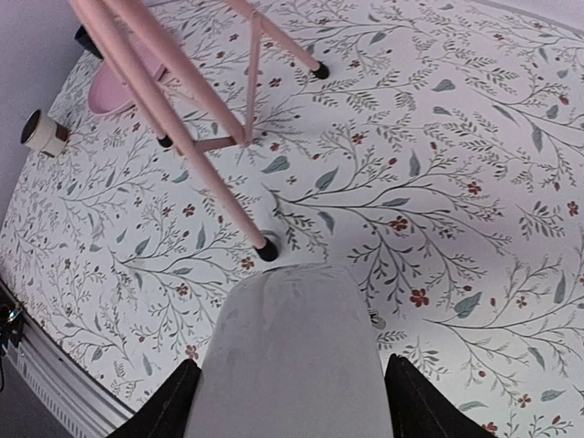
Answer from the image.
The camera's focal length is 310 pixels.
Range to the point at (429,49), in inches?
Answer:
13.5 in
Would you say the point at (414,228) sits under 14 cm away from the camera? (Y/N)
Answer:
N
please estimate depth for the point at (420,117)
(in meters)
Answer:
0.322 m
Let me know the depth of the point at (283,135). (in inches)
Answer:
14.2 in
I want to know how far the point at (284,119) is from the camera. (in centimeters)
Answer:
36.7 cm
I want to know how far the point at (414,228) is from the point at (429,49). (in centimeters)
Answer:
24.5 cm
